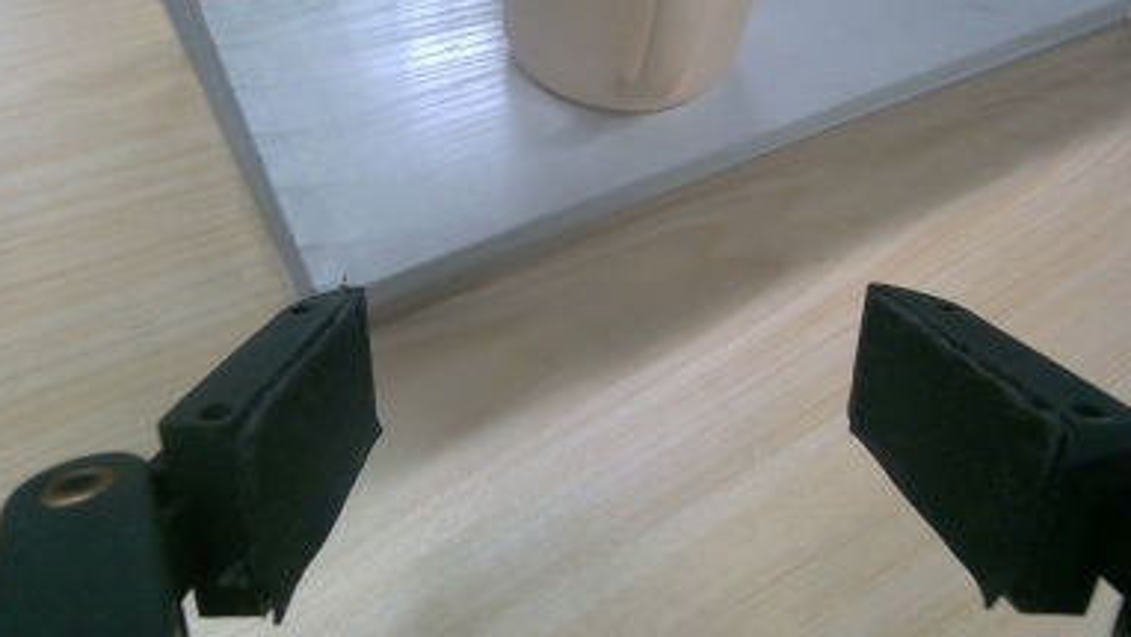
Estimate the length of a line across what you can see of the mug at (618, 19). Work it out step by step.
Real span ≈ 8.1 cm
Edges: (504, 19), (747, 19)
Span in pixels = 747 − 504 = 243 px
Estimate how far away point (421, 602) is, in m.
0.143
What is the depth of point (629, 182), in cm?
20.3
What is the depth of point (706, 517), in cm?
15.9
